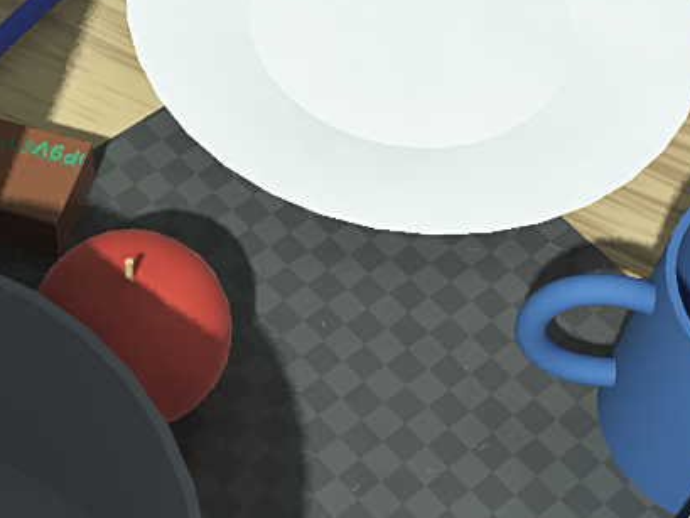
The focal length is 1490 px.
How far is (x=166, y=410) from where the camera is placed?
46.5 centimetres

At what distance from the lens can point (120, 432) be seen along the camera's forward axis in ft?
1.316

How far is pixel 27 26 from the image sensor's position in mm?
579

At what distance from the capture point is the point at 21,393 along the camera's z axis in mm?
432

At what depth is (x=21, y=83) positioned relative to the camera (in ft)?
1.873

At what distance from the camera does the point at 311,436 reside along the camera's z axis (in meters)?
0.500
